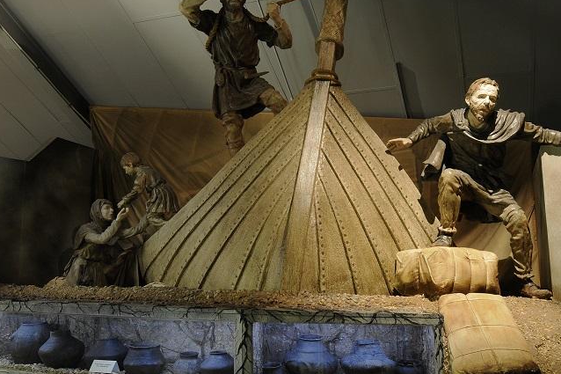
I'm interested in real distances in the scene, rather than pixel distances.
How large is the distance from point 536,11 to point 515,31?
18cm

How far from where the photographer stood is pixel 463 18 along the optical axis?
392 cm

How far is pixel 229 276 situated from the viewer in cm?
283

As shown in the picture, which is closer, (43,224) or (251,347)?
(251,347)

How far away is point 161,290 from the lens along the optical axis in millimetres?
2845

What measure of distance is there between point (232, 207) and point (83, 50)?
2.73 metres

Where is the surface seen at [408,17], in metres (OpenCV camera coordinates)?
(0.91, -1.20, 4.02)

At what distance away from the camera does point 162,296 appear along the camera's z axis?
9.00 ft

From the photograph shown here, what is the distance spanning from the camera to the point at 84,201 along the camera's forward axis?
5.31 metres

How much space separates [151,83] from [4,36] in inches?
48.5

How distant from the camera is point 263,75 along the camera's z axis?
4.33 m

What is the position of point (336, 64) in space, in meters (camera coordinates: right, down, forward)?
(0.43, -0.94, 4.40)

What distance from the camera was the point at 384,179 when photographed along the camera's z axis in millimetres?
3123

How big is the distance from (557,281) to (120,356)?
6.72 ft

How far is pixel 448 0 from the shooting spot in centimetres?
387

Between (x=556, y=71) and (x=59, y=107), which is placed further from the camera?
(x=59, y=107)

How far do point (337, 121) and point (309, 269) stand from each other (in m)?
0.93

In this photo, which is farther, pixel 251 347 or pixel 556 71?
pixel 556 71

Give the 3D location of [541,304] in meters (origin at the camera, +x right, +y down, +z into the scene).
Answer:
(1.20, 0.54, 2.68)

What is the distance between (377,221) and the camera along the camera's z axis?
115 inches

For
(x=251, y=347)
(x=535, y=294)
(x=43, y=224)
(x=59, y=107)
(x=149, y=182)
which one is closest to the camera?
(x=251, y=347)

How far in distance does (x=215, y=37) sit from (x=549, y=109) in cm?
249

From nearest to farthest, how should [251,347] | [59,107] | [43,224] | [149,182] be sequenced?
[251,347] < [149,182] < [43,224] < [59,107]
